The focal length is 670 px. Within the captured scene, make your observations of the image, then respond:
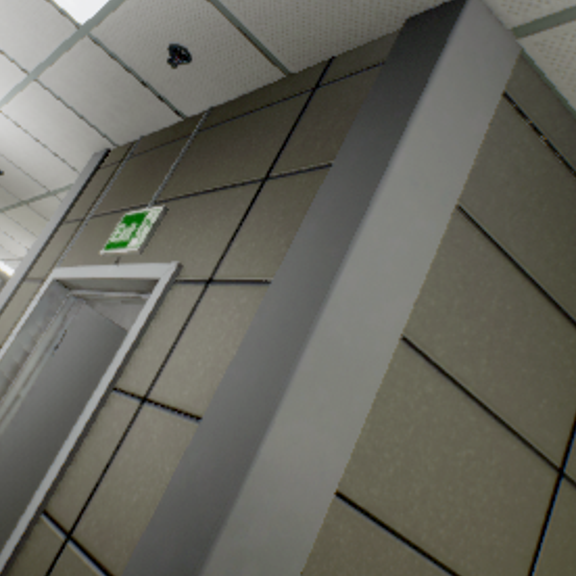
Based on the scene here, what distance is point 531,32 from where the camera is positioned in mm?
2461

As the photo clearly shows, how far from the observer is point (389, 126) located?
2.24 metres

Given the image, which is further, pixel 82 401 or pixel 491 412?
pixel 82 401

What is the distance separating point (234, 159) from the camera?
10.0 feet

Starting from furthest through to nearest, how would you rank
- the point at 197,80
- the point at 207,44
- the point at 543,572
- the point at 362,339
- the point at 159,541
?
the point at 197,80 → the point at 207,44 → the point at 543,572 → the point at 362,339 → the point at 159,541

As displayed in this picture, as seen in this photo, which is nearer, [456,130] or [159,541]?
[159,541]

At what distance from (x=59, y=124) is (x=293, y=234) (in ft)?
10.6

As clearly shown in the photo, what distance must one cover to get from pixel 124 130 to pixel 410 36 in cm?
252

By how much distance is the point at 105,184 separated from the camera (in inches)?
173

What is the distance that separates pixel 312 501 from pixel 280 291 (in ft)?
1.98

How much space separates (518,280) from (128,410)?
56.9 inches

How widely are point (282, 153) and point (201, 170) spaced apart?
26.5 inches

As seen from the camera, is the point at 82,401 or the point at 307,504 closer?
the point at 307,504

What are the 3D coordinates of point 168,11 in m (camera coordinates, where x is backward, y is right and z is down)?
(-3.09, -0.59, -1.36)

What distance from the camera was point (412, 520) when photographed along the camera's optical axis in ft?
7.18

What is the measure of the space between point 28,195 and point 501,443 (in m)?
5.80

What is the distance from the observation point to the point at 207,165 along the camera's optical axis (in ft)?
10.7

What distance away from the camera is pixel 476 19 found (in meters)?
2.37

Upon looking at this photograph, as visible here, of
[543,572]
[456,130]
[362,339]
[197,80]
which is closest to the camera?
[362,339]

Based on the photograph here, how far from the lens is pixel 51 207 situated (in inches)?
269

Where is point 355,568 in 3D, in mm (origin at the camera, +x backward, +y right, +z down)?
(-2048, 162, 768)

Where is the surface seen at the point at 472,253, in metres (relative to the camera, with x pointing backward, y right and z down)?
(-2.38, 0.59, -0.13)

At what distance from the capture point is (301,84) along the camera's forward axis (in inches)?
119
